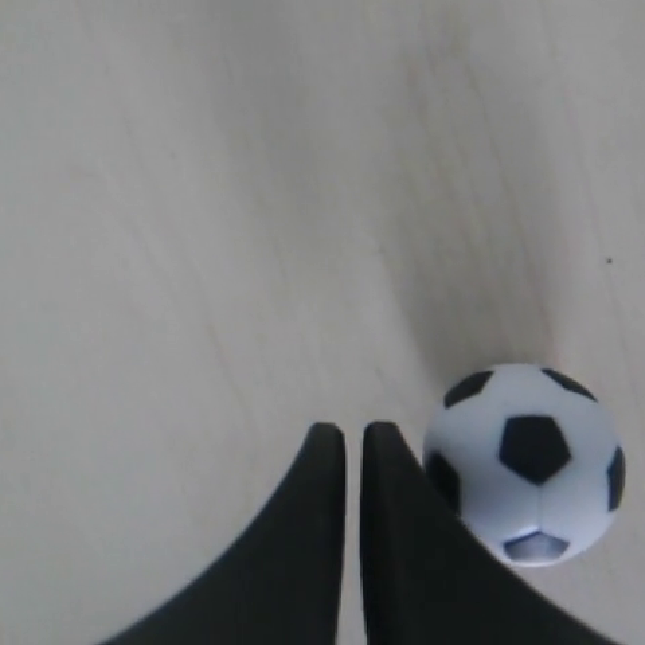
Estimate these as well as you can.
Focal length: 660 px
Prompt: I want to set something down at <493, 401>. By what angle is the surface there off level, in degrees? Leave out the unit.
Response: 63

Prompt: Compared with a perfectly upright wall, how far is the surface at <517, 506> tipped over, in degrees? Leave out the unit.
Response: 78

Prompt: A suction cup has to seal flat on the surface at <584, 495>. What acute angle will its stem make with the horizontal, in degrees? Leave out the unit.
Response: 67

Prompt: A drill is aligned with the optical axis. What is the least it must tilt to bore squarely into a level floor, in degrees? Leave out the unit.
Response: 17

